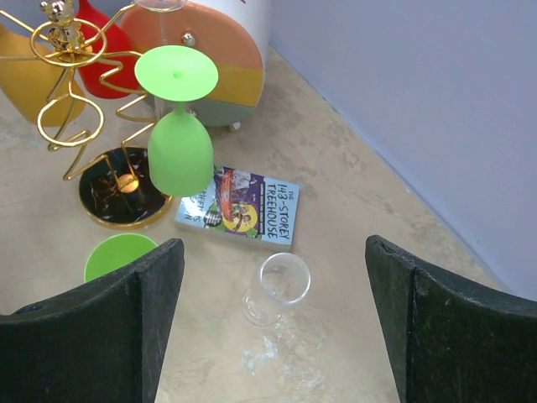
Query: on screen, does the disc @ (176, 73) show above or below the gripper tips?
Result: above
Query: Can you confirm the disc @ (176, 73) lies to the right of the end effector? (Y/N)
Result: N
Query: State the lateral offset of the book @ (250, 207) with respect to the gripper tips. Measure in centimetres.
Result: left 4.0 cm
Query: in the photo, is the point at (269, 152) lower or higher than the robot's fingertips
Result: higher
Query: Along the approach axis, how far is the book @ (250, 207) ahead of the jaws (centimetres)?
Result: 27.9 cm
